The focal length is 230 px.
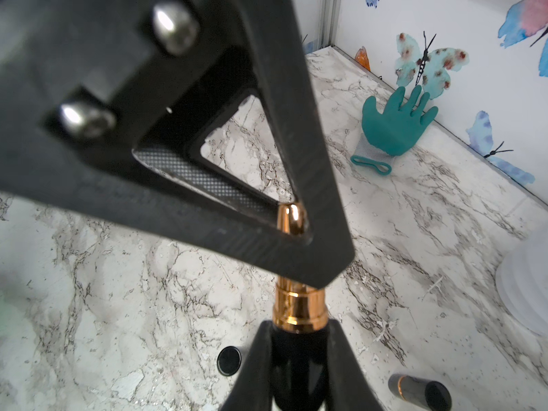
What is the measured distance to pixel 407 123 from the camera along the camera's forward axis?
40.3cm

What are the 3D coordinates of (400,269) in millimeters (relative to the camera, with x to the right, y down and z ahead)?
(167, 78, 289)

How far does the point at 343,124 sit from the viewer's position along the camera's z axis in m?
0.43

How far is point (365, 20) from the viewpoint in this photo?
19.42 inches

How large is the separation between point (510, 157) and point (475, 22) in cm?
21.3

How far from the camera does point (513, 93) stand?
1.069 ft

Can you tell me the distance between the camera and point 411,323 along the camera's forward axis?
257 millimetres

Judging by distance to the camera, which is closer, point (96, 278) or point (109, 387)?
point (109, 387)

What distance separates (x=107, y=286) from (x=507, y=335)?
482 mm

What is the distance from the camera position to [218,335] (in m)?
0.27

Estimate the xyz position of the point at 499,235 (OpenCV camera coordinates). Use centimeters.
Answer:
(32.4, 4.0, 30.3)

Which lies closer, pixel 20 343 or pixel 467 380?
pixel 467 380

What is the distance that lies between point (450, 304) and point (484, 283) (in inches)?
2.29

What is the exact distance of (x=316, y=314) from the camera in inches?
2.87

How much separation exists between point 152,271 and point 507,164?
58.5cm

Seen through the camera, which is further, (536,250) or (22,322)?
(22,322)

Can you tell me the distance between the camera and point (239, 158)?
0.40 meters

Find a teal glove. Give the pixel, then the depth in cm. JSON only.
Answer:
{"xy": [391, 124], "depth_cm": 40.2}
